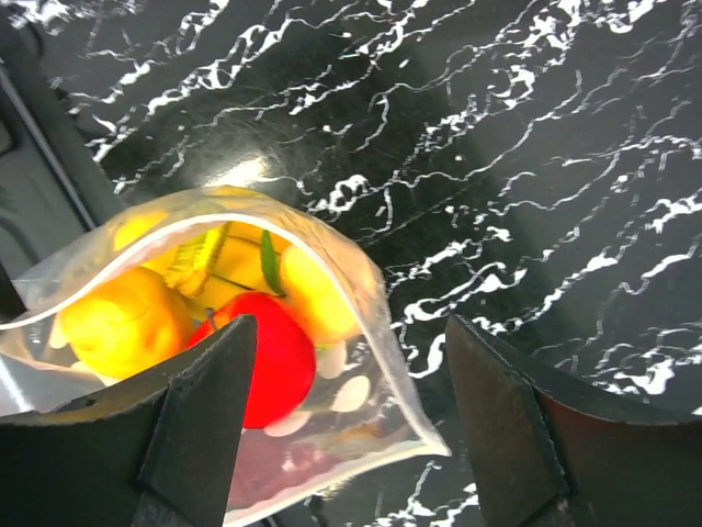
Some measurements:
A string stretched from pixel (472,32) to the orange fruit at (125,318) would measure 38.5 cm.
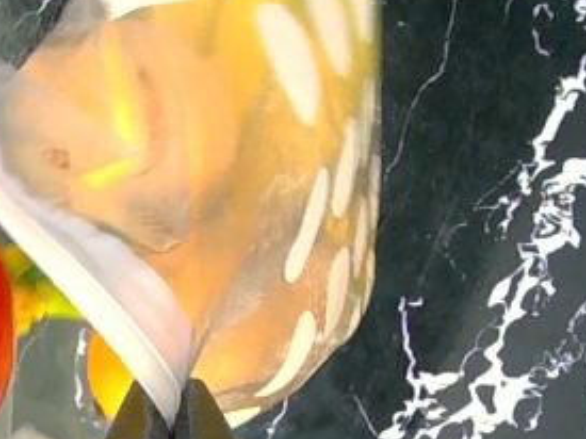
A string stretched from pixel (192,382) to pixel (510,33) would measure 30.4 cm.
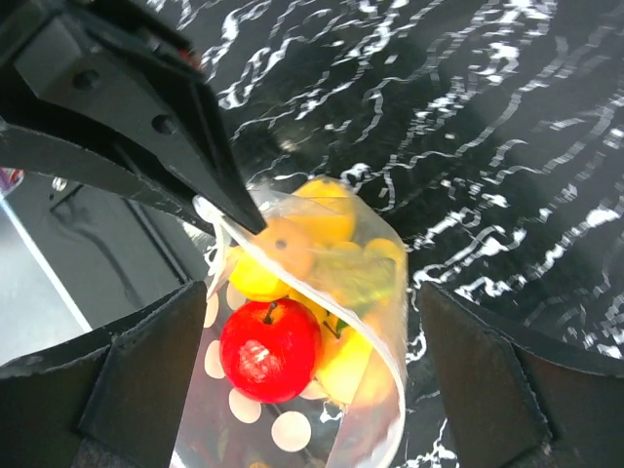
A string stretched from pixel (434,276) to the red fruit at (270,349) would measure 20.5 cm.
